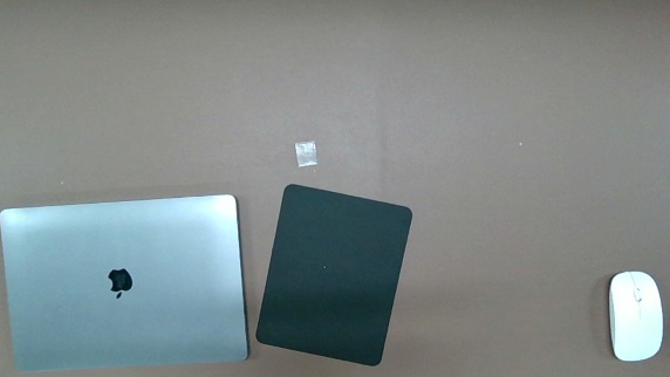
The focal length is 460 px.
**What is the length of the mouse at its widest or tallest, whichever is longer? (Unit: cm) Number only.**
11.0

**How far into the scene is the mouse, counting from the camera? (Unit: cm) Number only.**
54.5

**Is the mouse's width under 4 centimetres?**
no

